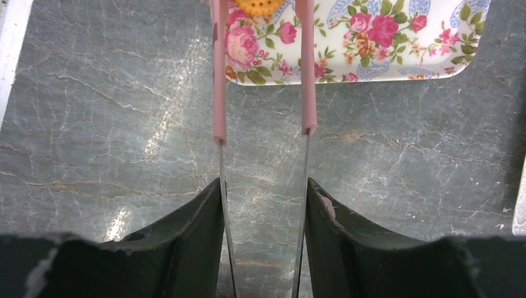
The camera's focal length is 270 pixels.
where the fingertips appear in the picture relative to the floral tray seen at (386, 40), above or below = below
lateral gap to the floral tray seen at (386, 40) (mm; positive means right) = 101
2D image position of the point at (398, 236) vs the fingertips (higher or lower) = lower
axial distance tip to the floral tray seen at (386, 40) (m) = 0.129
